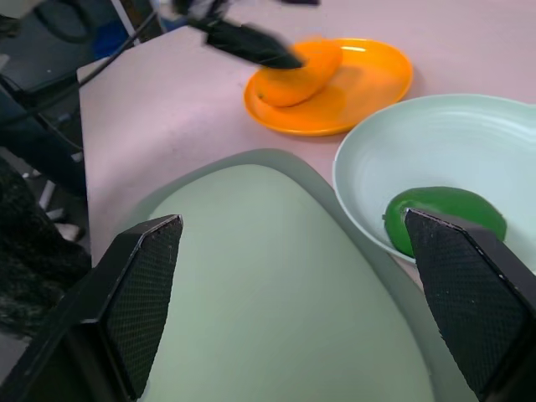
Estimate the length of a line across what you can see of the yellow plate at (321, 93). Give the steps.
Actual span ≈ 17.4 cm
Endpoints: (259, 123), (404, 54)
Apparent span = sqrt((404 - 259)^2 + (123 - 54)^2) = 161 px
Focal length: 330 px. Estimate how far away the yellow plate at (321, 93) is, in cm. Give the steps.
Distance from the camera = focal length * actual span / apparent span = 330 * 17.4 / 161 = 35.7 cm
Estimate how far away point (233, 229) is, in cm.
27.4
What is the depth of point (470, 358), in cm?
7.0
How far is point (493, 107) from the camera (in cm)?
27.4
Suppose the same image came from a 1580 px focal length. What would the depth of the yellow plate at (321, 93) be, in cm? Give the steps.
Distance from the camera = focal length * actual span / apparent span = 1580 * 17.4 / 161 = 170.8 cm
